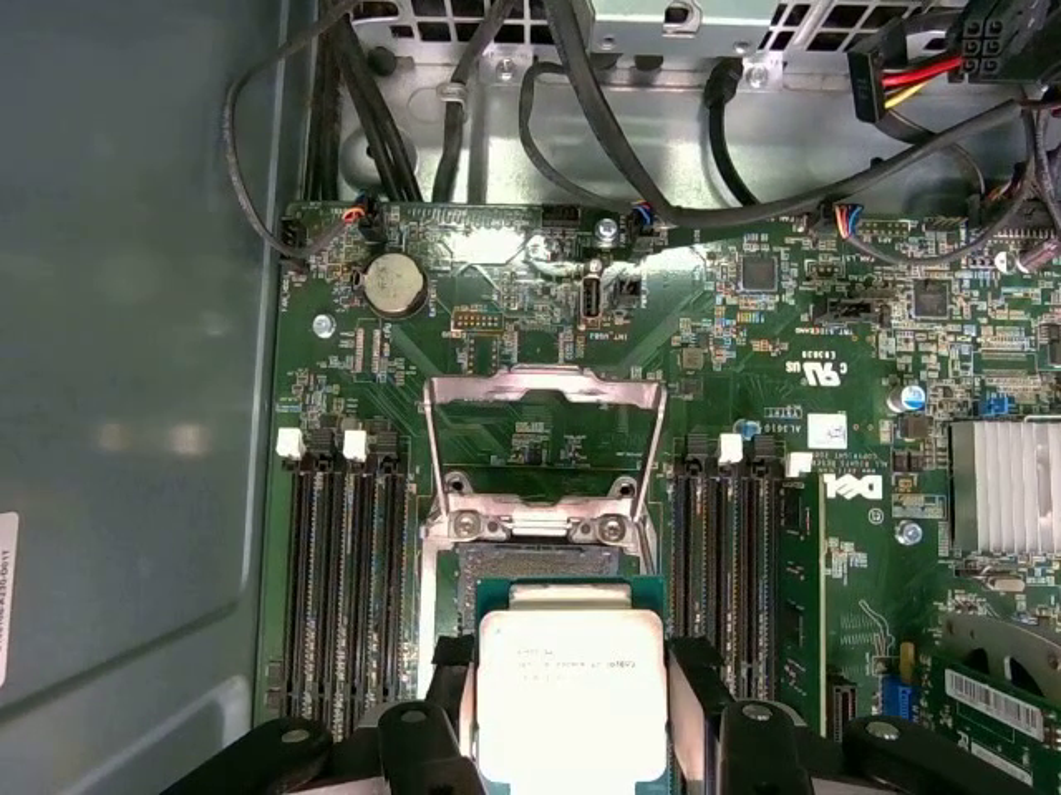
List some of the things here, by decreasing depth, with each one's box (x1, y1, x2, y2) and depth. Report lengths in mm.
- black cable: [340, 25, 423, 202], 236 mm
- black cable: [431, 0, 516, 202], 236 mm
- black cable: [703, 58, 759, 207], 235 mm
- green expansion card: [255, 204, 1061, 792], 215 mm
- black memory slot: [378, 474, 406, 701], 213 mm
- black memory slot: [283, 472, 313, 716], 212 mm
- black cable: [845, 179, 1033, 268], 212 mm
- black memory slot: [346, 472, 376, 735], 212 mm
- black memory slot: [320, 470, 345, 725], 212 mm
- black memory slot: [670, 474, 698, 638], 212 mm
- black memory slot: [698, 477, 728, 653], 211 mm
- black memory slot: [734, 475, 761, 697], 210 mm
- black memory slot: [758, 465, 782, 699], 208 mm
- metal CPU socket bracket: [419, 366, 666, 638], 208 mm
- black cable: [1026, 111, 1061, 234], 207 mm
- black cable: [875, 111, 986, 195], 205 mm
- silver heat sink: [952, 422, 1061, 555], 204 mm
- black cable: [545, 0, 1021, 229], 153 mm

